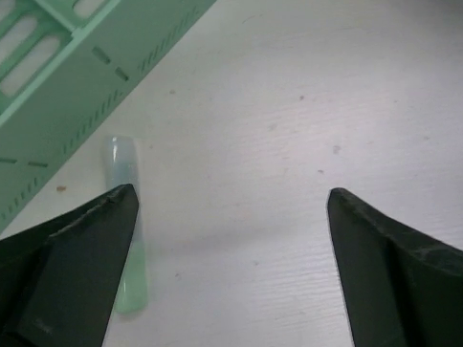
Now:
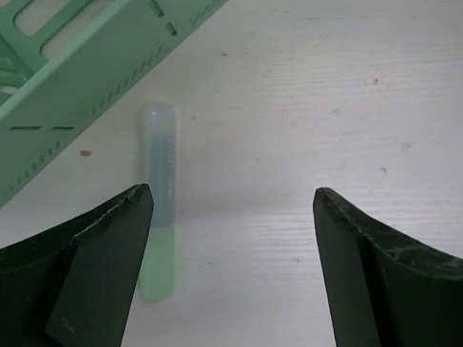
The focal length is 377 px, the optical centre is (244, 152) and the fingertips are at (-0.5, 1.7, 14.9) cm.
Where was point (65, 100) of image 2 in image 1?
[35, 135]
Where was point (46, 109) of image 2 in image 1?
[20, 142]
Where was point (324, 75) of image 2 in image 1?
[258, 98]
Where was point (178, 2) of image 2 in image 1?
[121, 49]
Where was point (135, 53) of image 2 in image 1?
[92, 94]
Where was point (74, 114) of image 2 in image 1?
[46, 150]
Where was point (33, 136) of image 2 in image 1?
[10, 168]
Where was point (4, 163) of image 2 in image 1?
out of view
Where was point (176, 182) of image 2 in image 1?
[141, 203]
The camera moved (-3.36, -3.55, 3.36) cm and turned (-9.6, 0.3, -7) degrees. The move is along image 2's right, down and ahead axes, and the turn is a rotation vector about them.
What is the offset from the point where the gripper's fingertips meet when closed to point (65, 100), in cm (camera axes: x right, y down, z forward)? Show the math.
Same point in image 1: (35, 135)
Lens distortion: small
With the camera's turn undone = (35, 135) rotated by (9.6, -0.3, 7) degrees = (34, 44)
Disparity in y = 44 − 100 = -56 px
Pixels from centre = 44 − 152 = -108 px
Depth = (focal length × move down − pixels from centre × move ahead) ÷ disparity = (377 × (-3.55) − (-108) × 3.36) ÷ (-56) = (-1338.35 − (-362.88)) ÷ (-56) = -975.47 ÷ (-56) = 17.4 cm
Right of the camera = (x − centre x) × depth ÷ focal length = (65 − 244) × 17.4 ÷ 377 = -8.3 cm
Down from the camera = (y − centre y) × depth ÷ focal length = (100 − 152) × 17.4 ÷ 377 = -2.4 cm
From the fingertips = (right, down, depth) − fingertips = (-8.3, -2.4, 17.4) − (-0.5, 1.7, 14.9) = (-7.8, -4.1, 2.5) cm
Would the fingertips close on that exact spot? no
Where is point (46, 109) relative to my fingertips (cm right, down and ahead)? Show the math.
Same point in image 1: (20, 142)
Lens distortion: small
With the camera's turn undone = (20, 142) rotated by (9.6, -0.3, 7) degrees = (19, 49)
Disparity in y = 49 − 109 = -60 px
Pixels from centre = 49 − 152 = -103 px
Depth = (focal length × move down − pixels from centre × move ahead) ÷ disparity = (377 × (-3.55) − (-103) × 3.36) ÷ (-60) = (-1338.35 − (-346.08)) ÷ (-60) = -992.27 ÷ (-60) = 16.5 cm
Right of the camera = (x − centre x) × depth ÷ focal length = (46 − 244) × 16.5 ÷ 377 = -8.7 cm
Down from the camera = (y − centre y) × depth ÷ focal length = (109 − 152) × 16.5 ÷ 377 = -1.9 cm
From the fingertips = (right, down, depth) − fingertips = (-8.7, -1.9, 16.5) − (-0.5, 1.7, 14.9) = (-8.2, -3.6, 1.6) cm
Would the fingertips close on that exact spot? no
